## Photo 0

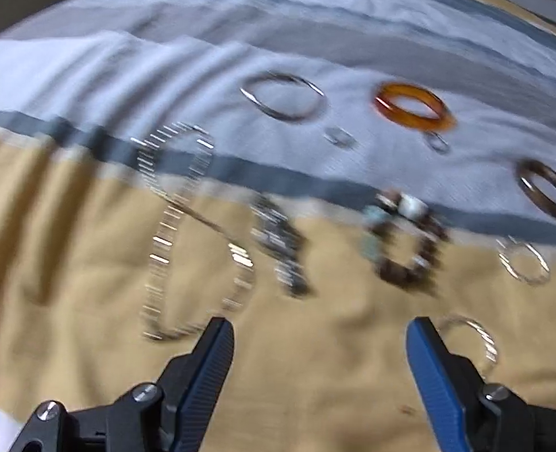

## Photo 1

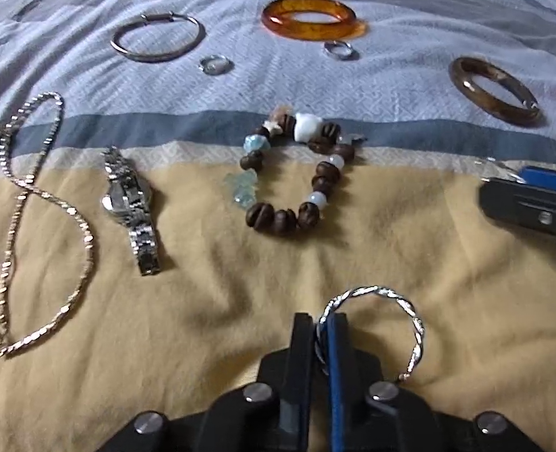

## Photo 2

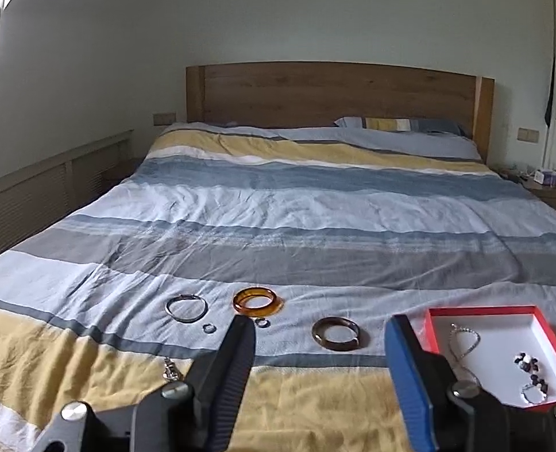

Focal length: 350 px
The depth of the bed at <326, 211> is 38.7 inches.
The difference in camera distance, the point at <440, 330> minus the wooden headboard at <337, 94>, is -55.3 inches.
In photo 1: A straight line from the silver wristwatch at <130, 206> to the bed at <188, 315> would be 2.3 inches long.
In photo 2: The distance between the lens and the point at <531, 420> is 2.5 inches.
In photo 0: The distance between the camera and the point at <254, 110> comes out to 11.0 inches.
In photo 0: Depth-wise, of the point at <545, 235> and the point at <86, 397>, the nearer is the point at <86, 397>.
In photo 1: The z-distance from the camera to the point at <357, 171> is 6.3 inches.
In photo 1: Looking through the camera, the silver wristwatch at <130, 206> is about 5.7 inches away.
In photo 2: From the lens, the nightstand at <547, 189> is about 62.7 inches away.
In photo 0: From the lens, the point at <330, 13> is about 18.9 inches away.
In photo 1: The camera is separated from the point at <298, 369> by 3.3 inches.
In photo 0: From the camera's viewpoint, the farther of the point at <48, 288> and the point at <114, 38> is the point at <114, 38>.
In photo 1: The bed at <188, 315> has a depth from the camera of 4.7 inches.
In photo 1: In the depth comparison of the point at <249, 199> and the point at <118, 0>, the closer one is the point at <249, 199>.
